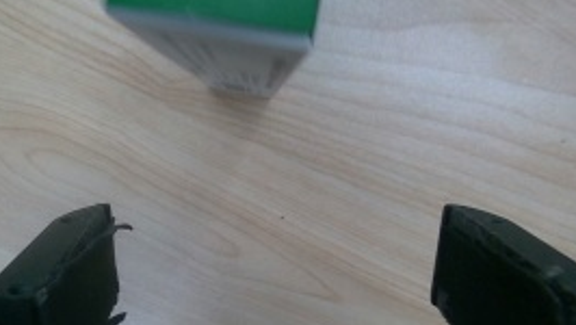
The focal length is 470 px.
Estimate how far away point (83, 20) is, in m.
0.20
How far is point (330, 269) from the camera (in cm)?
21.0
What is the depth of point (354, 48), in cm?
19.3
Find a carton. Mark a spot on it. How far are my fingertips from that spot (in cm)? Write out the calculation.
Where the fingertips would meet: at (274, 235), depth ~ 11.2 cm
Carton: at (219, 5), depth ~ 5.9 cm
Forward = object depth - fingertip depth = 5.9 - 11.2 = -5.3 cm
Right of the fingertips ~ -1.1 cm
Down from the fingertips ~ -3.2 cm
Distance = sqrt(forward**2 + right**2 + down**2) = sqrt((-5.3)**2 + (-1.1)**2 + (-3.2)**2) = 6.3 cm
